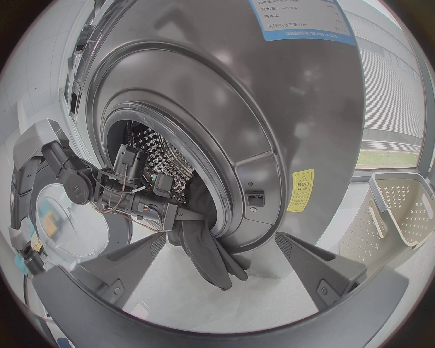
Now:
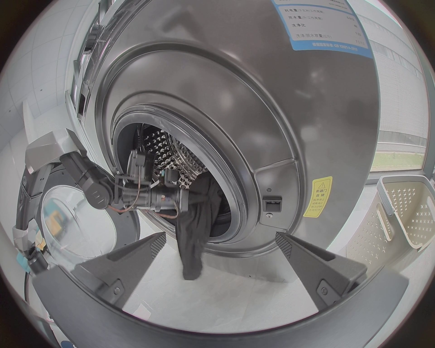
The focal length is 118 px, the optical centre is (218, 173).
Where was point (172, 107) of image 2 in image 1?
[156, 104]
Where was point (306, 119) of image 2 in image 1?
[282, 111]
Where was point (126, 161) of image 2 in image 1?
[115, 157]
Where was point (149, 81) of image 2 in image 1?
[135, 80]
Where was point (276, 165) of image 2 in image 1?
[255, 158]
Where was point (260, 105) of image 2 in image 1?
[236, 99]
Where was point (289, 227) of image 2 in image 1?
[274, 222]
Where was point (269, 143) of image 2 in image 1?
[246, 136]
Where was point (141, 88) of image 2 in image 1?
[128, 87]
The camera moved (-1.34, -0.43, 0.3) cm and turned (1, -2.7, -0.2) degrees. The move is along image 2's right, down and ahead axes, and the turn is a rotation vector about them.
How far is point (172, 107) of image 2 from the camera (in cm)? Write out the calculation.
Match in image 1: (156, 104)
Lens distortion: too large to triangulate
Depth by eye: about 11.0 cm
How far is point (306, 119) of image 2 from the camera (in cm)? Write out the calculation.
Match in image 1: (282, 111)
Lens distortion: too large to triangulate
Depth by eye: about 6.8 cm
